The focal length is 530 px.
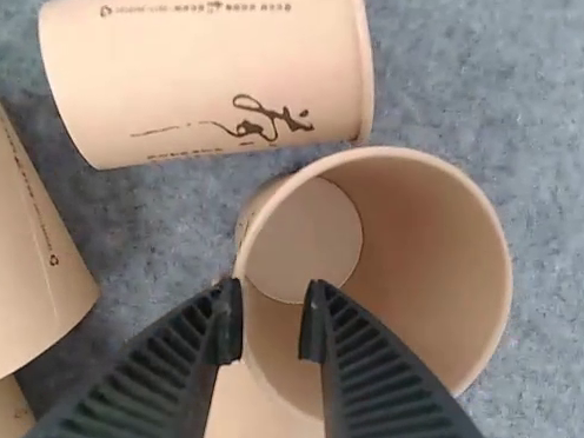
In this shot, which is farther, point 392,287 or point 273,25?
point 392,287

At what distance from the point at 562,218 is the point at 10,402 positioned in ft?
0.76

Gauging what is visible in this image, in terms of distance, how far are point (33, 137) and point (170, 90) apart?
7.6cm

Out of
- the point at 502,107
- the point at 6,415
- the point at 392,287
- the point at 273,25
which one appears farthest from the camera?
the point at 502,107

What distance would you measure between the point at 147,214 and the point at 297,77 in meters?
0.09

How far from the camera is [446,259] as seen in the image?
16.8 centimetres

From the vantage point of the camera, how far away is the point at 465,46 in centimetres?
22.4

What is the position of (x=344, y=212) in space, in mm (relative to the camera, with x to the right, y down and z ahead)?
(21, -3, 212)

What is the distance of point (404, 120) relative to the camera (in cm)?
22.2

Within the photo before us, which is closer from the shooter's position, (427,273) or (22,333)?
(22,333)

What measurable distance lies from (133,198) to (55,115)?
0.04m

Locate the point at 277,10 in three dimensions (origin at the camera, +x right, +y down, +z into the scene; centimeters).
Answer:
(-0.4, -5.5, 14.0)

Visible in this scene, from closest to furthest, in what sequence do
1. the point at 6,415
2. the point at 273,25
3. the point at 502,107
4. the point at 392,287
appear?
1. the point at 273,25
2. the point at 6,415
3. the point at 392,287
4. the point at 502,107

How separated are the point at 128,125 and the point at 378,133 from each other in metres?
0.11

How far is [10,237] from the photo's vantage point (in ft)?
0.48

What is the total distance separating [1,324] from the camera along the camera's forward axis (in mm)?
147

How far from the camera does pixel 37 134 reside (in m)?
0.19

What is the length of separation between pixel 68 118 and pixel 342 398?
4.23 inches

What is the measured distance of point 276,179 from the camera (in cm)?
20.3

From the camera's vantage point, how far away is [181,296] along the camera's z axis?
8.28 inches

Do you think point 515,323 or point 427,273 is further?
point 515,323

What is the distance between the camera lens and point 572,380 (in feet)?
0.84

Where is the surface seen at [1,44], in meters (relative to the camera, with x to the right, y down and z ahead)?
(-0.102, -0.062, 0.187)
